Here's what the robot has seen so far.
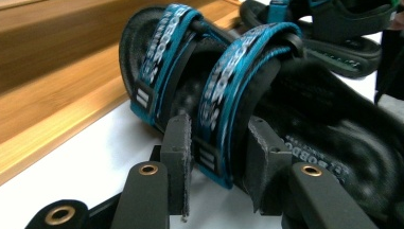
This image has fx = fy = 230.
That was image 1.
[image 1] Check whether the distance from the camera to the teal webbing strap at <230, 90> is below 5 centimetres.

Nope

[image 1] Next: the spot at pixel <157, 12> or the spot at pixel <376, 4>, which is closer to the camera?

The spot at pixel <157, 12>

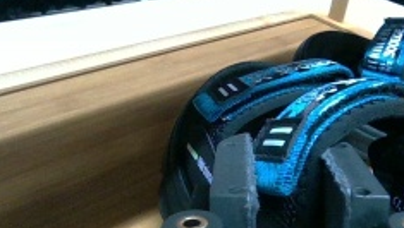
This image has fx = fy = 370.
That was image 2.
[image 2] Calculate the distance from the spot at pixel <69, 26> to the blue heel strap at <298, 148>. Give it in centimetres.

34.9 centimetres

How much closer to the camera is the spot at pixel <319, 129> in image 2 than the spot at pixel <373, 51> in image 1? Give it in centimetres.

19.4 centimetres

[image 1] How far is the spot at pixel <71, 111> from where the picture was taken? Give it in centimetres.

17.0 centimetres

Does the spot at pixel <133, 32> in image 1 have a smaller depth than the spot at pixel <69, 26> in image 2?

Yep

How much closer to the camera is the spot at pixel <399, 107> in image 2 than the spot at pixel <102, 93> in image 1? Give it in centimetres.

8.5 centimetres

